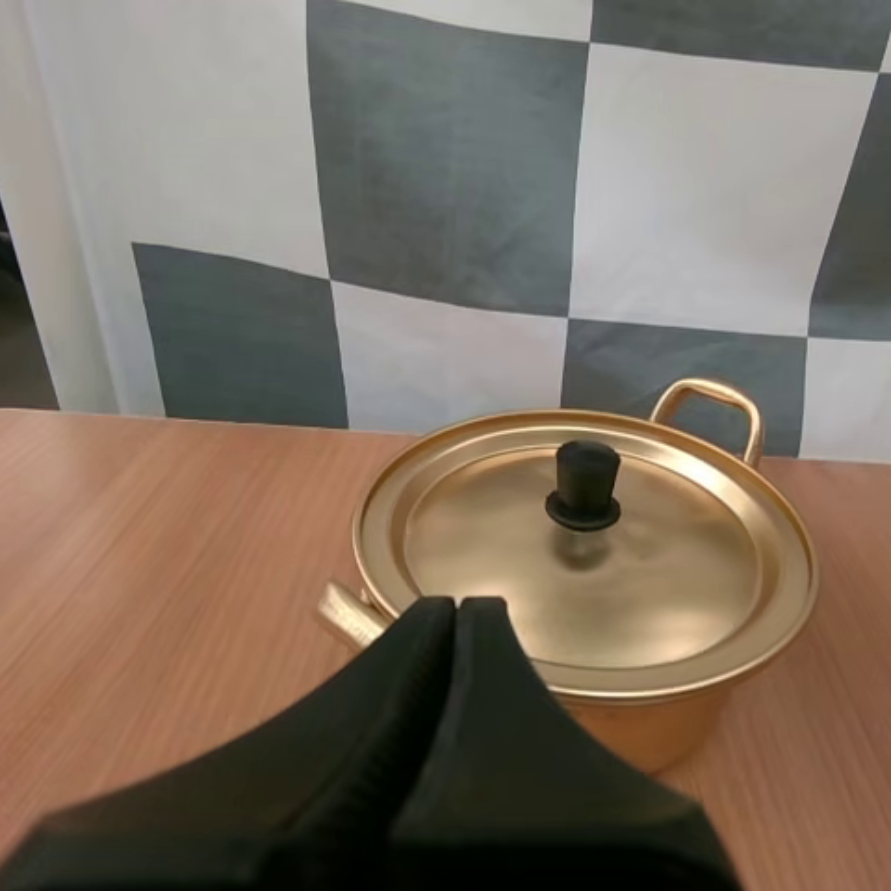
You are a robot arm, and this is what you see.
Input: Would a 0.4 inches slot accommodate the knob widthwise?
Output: No
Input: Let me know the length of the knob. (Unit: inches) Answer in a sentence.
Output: Along its longest axis, the knob measures 1.3 inches.
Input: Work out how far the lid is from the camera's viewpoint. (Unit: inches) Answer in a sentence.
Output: From the lens, the lid is about 9.8 inches away.
